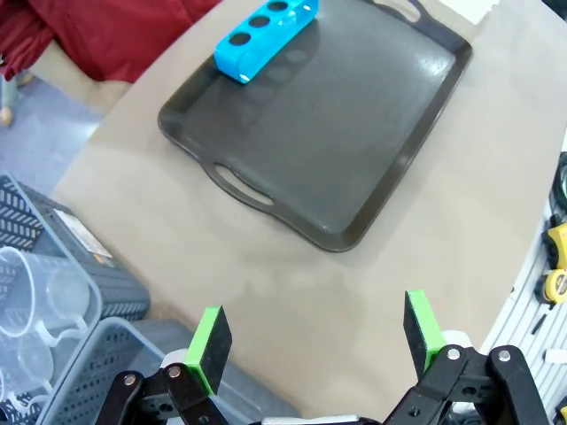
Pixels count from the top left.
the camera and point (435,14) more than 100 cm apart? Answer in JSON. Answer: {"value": false}
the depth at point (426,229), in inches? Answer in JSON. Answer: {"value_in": 14.2}
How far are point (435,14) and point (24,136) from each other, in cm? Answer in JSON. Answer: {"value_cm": 210.7}
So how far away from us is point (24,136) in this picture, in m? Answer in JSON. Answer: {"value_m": 1.445}
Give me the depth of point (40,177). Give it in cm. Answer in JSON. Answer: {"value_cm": 138.6}
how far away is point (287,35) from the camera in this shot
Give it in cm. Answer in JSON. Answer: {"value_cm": 39.2}
